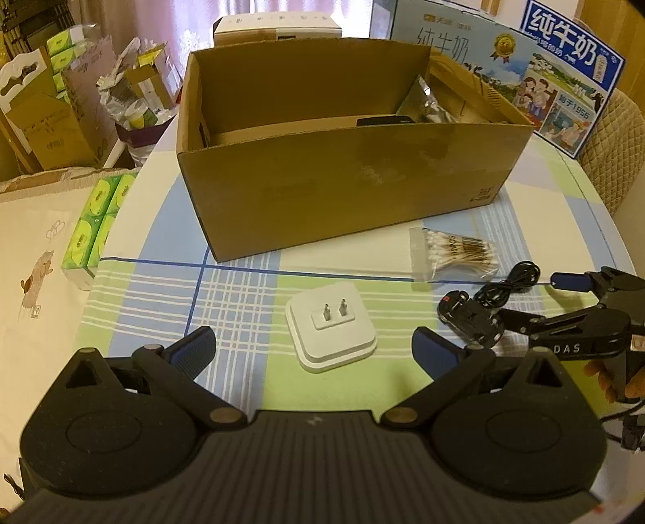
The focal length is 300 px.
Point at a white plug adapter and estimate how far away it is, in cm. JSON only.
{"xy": [331, 331], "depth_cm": 21.9}
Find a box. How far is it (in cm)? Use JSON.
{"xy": [342, 169], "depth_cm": 21.7}
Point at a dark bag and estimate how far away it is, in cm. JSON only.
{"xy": [427, 100], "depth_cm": 33.4}
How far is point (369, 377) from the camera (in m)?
0.225
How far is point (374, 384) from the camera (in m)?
0.222
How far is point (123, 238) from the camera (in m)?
0.283
